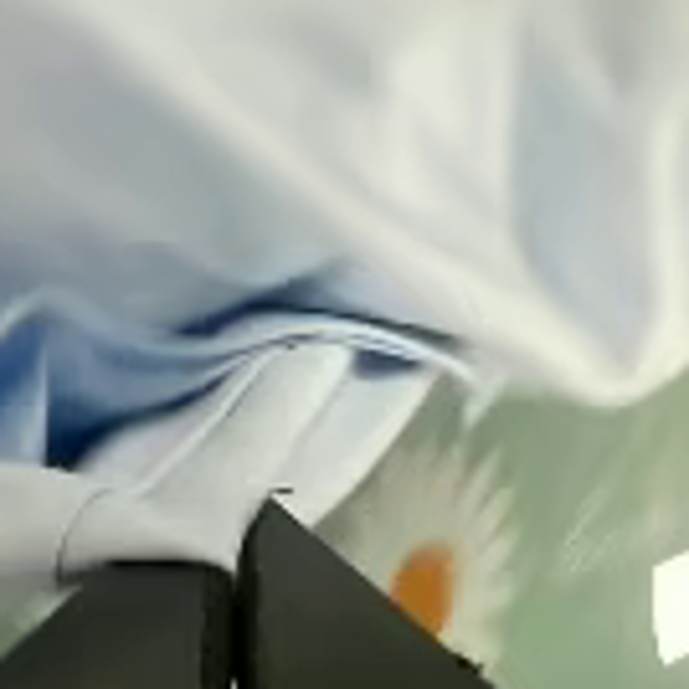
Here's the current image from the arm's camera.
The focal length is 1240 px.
how far away is the point at (419, 496) from the camera in this shot
Answer in a sentence. -> The distance from the camera to the point at (419, 496) is 481 mm.
Pick the farther one: the point at (521, 573) or the point at (660, 573). Answer in a sentence. -> Of the pair the point at (521, 573) and the point at (660, 573), the one farther out is the point at (660, 573).
Is the gap between the camera and the point at (588, 485) smaller than 300 mm? (Y/N) -> N.
